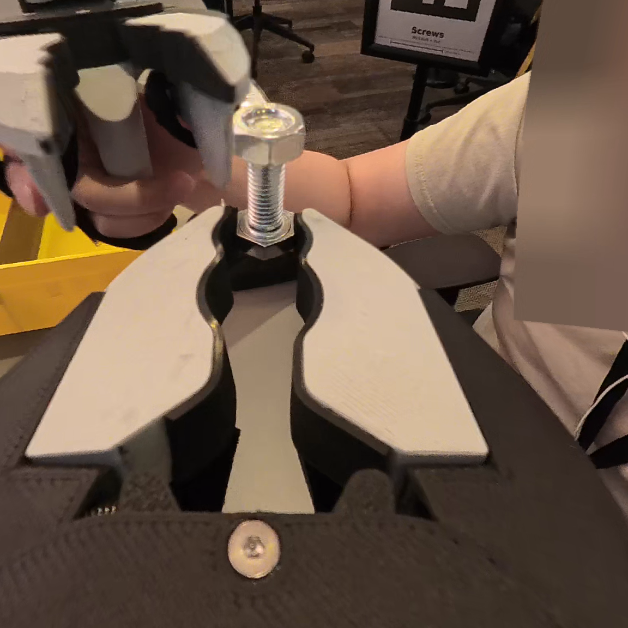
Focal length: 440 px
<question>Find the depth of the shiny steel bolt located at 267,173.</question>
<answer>104 millimetres.</answer>
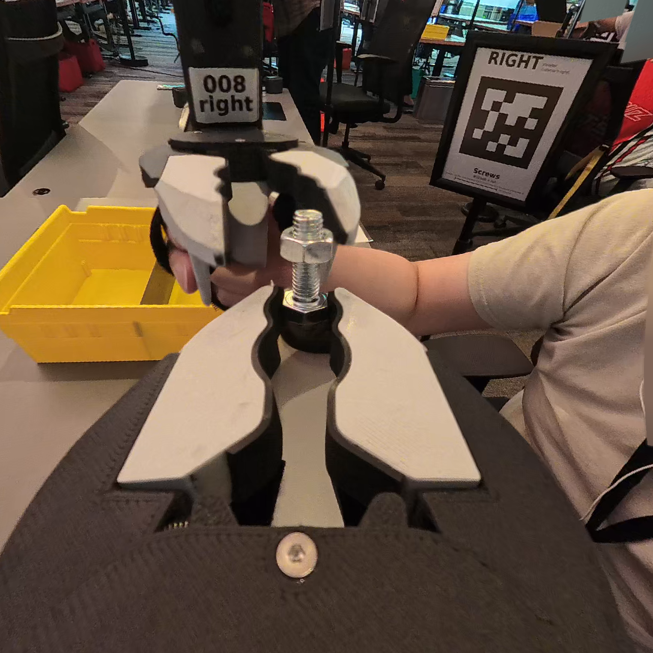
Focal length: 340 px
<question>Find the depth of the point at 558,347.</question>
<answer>363 millimetres.</answer>
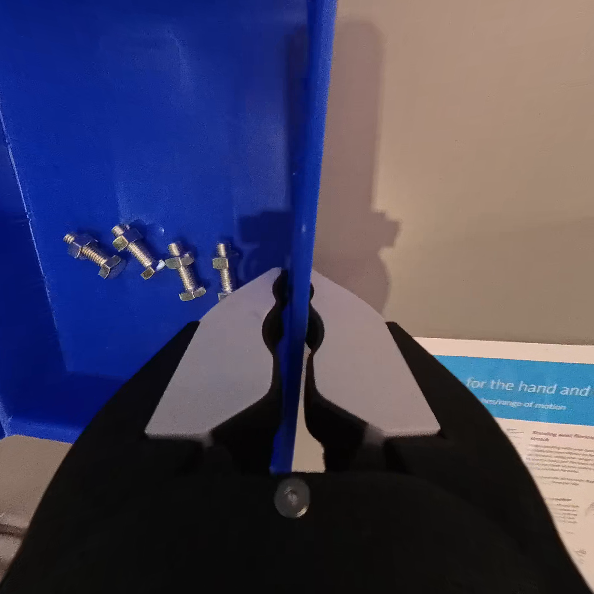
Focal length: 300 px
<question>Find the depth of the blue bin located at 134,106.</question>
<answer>164 millimetres.</answer>
